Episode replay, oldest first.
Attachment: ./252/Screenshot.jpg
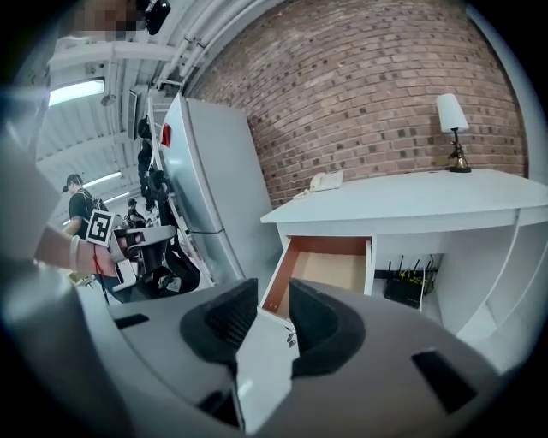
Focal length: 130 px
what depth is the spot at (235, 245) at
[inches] 29.8
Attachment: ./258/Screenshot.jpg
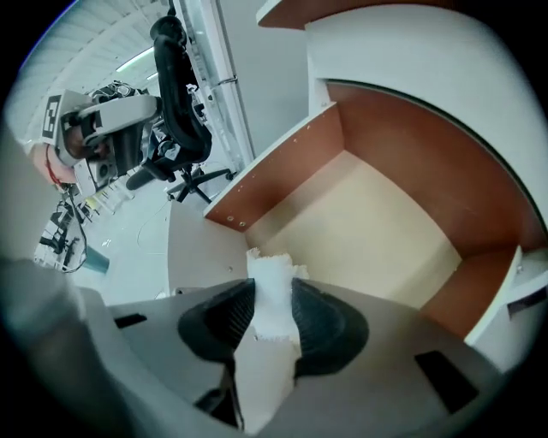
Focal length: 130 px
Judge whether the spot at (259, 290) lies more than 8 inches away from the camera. no
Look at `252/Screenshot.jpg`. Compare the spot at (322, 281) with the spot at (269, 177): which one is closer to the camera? spot at (322, 281)
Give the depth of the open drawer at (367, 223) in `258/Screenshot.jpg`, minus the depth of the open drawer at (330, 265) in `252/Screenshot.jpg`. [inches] -11.1
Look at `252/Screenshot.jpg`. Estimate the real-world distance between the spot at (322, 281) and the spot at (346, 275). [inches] 3.4
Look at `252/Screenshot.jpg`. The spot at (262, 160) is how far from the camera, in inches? 40.8
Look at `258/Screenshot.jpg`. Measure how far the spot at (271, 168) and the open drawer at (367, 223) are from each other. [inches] 6.5
